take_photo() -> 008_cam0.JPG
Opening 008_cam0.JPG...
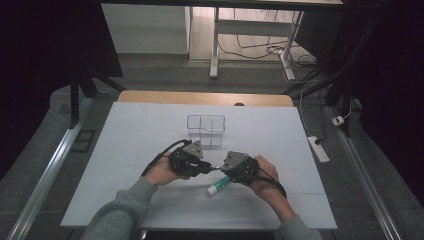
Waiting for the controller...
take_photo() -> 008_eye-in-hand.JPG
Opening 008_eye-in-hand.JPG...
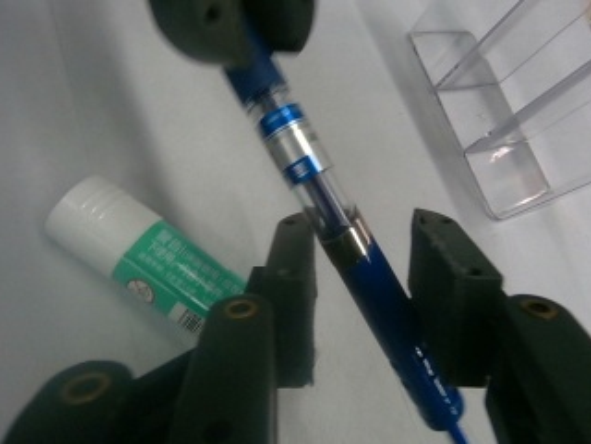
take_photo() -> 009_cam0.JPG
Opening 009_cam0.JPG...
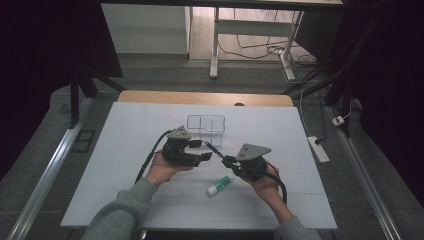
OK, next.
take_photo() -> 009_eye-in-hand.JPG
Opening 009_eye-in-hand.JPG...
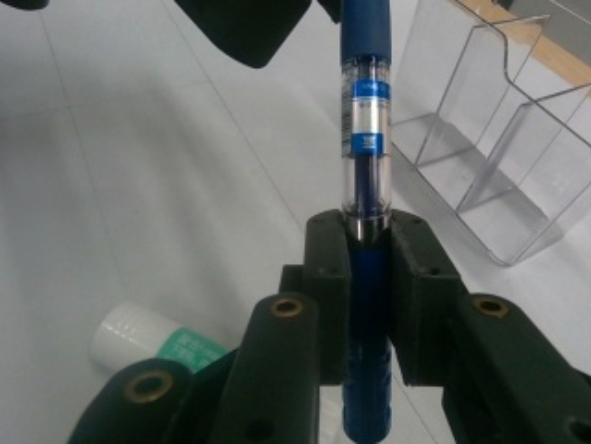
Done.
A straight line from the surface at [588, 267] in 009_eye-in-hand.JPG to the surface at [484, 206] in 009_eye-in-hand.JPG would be 0.075 m long.
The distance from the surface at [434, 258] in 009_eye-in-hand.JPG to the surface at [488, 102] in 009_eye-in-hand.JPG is 0.141 m.
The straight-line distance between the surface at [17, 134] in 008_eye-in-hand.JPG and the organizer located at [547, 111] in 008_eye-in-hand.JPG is 0.213 m.
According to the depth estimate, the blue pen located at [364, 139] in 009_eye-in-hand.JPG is 0.090 m from the camera.
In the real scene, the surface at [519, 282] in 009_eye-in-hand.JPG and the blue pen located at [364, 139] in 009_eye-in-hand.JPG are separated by 0.167 m, point to point.
